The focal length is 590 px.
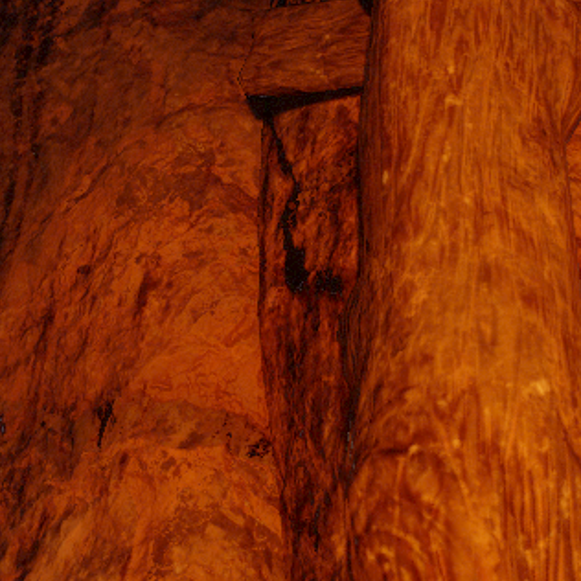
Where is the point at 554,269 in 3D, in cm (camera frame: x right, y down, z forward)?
(35, -3, 81)

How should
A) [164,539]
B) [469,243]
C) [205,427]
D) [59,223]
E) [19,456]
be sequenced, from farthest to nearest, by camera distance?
1. [59,223]
2. [19,456]
3. [205,427]
4. [164,539]
5. [469,243]

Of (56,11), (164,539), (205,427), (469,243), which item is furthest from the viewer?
(56,11)

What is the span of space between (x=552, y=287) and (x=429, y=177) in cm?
22

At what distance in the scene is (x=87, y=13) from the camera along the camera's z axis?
6.92 ft

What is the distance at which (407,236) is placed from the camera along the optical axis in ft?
2.77

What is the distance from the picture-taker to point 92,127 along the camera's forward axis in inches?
76.0

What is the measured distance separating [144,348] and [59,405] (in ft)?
1.14

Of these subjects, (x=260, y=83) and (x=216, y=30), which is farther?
(x=216, y=30)

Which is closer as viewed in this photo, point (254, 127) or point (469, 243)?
point (469, 243)

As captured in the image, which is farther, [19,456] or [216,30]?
[216,30]

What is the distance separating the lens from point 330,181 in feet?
4.69

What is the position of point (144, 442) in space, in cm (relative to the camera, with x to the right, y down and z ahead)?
(-35, 35, 142)

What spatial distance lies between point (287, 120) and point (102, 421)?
946mm

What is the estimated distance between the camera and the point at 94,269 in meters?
1.71

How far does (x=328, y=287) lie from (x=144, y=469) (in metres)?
0.59

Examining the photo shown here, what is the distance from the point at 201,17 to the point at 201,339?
3.88ft

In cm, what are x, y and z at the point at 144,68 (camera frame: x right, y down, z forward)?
(-50, -76, 191)

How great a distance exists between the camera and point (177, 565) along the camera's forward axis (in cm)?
126

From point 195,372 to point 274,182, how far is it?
0.54 metres

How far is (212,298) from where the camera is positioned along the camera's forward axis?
5.03ft

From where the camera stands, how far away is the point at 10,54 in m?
2.17

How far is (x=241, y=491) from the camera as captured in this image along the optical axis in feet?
4.40
